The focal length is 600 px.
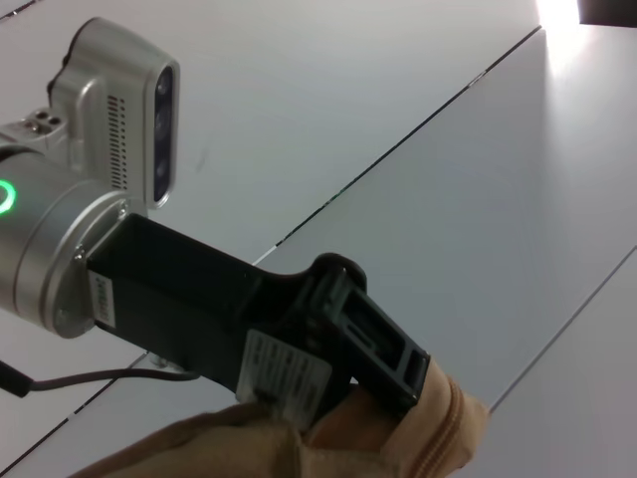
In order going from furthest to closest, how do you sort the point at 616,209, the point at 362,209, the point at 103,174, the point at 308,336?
the point at 362,209 > the point at 616,209 > the point at 103,174 > the point at 308,336

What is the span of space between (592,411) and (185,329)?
0.43 meters

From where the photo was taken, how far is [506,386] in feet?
1.88

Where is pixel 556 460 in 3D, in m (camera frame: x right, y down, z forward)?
(0.195, 0.185, 0.513)

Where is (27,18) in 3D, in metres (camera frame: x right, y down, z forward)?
(-0.290, -0.216, 0.592)

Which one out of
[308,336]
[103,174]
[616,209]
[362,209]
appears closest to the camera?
[308,336]

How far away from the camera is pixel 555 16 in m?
1.00

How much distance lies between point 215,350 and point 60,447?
1.836 ft

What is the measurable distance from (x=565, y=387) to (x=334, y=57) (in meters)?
0.49

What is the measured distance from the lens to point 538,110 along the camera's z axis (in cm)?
84.6

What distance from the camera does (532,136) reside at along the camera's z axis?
80.9 cm

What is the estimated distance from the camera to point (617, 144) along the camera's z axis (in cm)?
74.6

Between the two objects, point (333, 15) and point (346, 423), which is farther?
point (333, 15)

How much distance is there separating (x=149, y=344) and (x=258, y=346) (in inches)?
2.09

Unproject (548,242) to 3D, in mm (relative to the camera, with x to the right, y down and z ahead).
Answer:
(248, 2, 673)

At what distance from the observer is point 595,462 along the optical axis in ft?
1.64

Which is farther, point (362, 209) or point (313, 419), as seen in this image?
point (362, 209)

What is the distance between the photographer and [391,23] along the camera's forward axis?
83.1 centimetres

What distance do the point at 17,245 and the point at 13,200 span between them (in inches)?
0.63

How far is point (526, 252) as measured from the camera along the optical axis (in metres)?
0.67

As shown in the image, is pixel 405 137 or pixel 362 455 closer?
pixel 362 455

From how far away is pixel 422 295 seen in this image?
2.231ft

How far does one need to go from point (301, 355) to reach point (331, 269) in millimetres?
31
